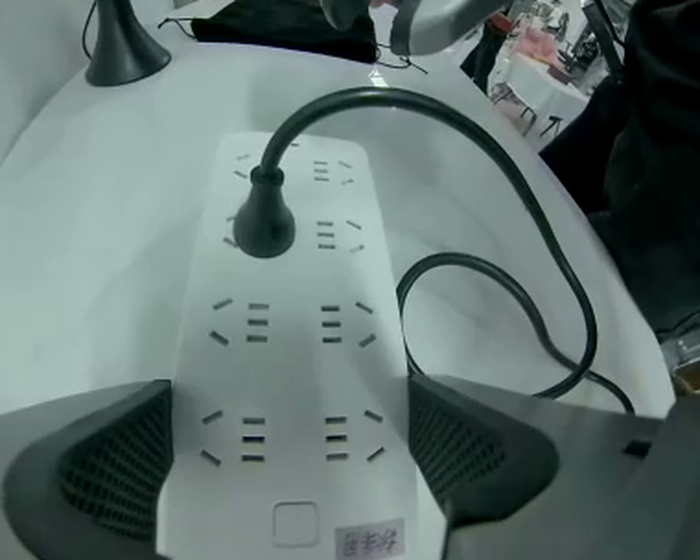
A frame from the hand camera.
Depth reading at the power strip near (x=290, y=385) (meters)? Just the number.
0.10
How far is the point at (x=373, y=387) from where the picture was taken (meters)? Just the number.
0.11
Please tell me the depth of the point at (x=393, y=244) as seen from the camera. I need it in meters. Just the number.
0.17
Is the point at (x=242, y=111) more remote from the camera than the point at (x=159, y=454)?
Yes.
What's the distance to the point at (x=209, y=365) from the camera position (meters)? Just the number.
0.11
